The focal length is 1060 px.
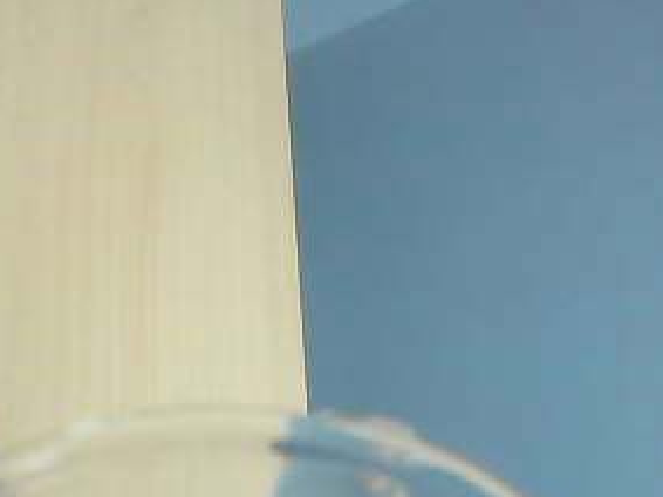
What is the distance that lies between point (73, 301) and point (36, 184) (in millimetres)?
59

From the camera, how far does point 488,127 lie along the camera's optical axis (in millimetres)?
2029

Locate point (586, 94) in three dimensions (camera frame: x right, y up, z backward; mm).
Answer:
(466, 279, -1953)

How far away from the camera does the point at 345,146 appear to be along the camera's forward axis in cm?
219.5

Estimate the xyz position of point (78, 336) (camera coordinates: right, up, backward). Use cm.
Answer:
(-12.0, -4.2, -50.7)

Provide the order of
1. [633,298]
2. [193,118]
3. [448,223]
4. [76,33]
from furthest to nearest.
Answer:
[448,223] > [633,298] > [193,118] > [76,33]

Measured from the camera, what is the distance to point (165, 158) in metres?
0.642

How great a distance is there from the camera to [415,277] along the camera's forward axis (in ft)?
6.346

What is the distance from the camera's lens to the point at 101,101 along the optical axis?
1.962ft

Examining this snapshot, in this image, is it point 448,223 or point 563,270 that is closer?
point 563,270

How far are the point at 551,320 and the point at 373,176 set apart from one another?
0.527m

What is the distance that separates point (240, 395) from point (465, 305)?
1251 millimetres

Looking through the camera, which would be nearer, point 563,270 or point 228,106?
point 228,106

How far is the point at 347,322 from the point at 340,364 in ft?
0.278

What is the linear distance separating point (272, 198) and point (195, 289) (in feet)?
0.523

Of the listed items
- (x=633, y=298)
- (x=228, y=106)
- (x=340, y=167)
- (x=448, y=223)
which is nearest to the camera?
(x=228, y=106)

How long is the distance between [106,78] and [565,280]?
1.282 meters

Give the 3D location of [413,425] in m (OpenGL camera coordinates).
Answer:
(0.139, -0.300, -1.784)

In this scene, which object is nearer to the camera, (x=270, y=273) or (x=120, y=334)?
(x=120, y=334)

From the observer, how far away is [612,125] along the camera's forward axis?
1.889m

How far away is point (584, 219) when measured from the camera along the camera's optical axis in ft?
5.955

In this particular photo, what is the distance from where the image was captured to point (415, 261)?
1953 mm

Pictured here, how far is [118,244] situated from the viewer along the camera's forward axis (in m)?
0.566
